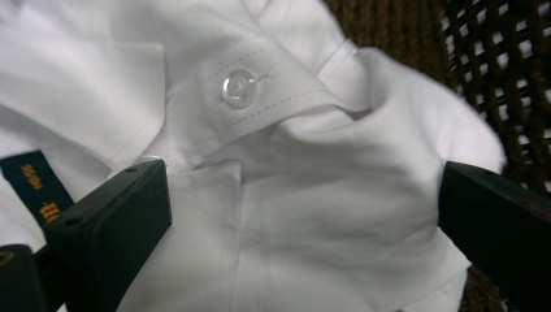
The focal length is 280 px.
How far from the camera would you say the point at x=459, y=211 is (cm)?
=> The distance between the lens and the point at x=459, y=211 is 8.1cm.
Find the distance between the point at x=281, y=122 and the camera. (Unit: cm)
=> Measured from the camera, the point at x=281, y=122 is 9.4cm away.
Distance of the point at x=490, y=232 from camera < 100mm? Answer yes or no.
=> Yes.
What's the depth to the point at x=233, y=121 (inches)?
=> Seen from the camera, the point at x=233, y=121 lies at a depth of 4.1in.
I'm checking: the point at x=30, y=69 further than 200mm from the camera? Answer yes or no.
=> No.
